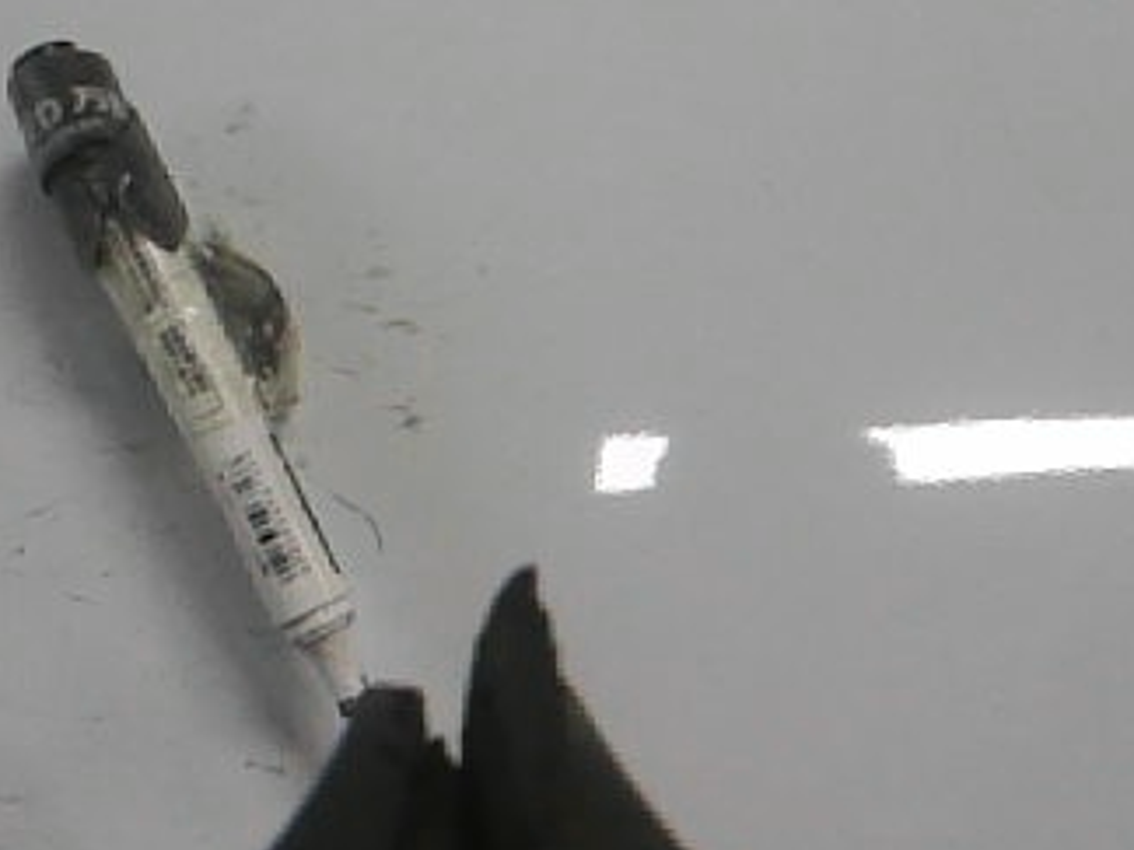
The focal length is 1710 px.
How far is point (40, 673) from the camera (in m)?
0.33
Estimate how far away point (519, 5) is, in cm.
33.6
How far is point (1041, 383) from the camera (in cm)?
32.9
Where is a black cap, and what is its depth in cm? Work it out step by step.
Position in the image: (78, 120)
Opposite edges: (38, 46), (126, 221)
Size in pixels = sqrt((126 - 38)**2 + (221 - 46)**2) = 196 px
Actual size ~ 3.6 cm
Depth = focal length * actual size / size in pixels = 1710 * 3.6 / 196 = 31.4 cm
